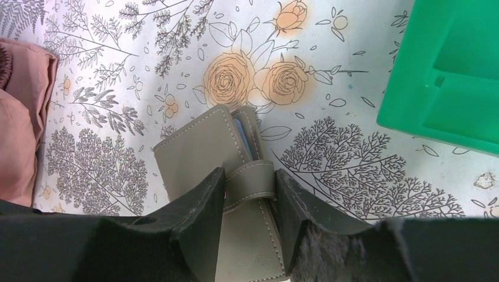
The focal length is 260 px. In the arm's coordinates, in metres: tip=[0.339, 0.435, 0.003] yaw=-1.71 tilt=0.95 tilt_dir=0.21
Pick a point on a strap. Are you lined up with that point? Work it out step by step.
Strap: at (250, 182)
Going straight down, the gripper lands at: (250, 175)
Gap right in the picture ≈ 0.006 m
Gap up in the picture ≈ -0.002 m
Picture right, in the arm's axes = (cos(yaw), sin(yaw)) = (cos(-1.71), sin(-1.71)) = (-0.139, -0.990)
Picture up, in the arm's axes = (-sin(yaw), cos(yaw)) = (0.990, -0.139)
Move = gap right · picture right + gap up · picture up = 0.006 · (-0.139, -0.990) + (-0.002) · (0.990, -0.139) = (-0.003, -0.006) m
Target = tip + move = (0.339, 0.435) + (-0.003, -0.006) = (0.336, 0.429) m
Length of the move = √((-0.003)² + (-0.006)²) = 0.007 m
Lined up (within 0.02 m)? 0.007 < 0.02, so yes
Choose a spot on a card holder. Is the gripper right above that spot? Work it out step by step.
Card holder: at (217, 142)
Going straight down, the gripper lands at: (250, 175)
Gap right in the picture ≈ -0.018 m
Gap up in the picture ≈ 0.020 m
Picture right, in the arm's axes = (cos(yaw), sin(yaw)) = (cos(-1.71), sin(-1.71)) = (-0.139, -0.990)
Picture up, in the arm's axes = (-sin(yaw), cos(yaw)) = (0.990, -0.139)
Move = gap right · picture right + gap up · picture up = -0.018 · (-0.139, -0.990) + 0.020 · (0.990, -0.139) = (0.022, 0.015) m
Target = tip + move = (0.339, 0.435) + (0.022, 0.015) = (0.361, 0.450) m
Length of the move = √(0.022² + 0.015²) = 0.027 m
Lined up (within 0.02 m)? 0.027 ≥ 0.02, so no
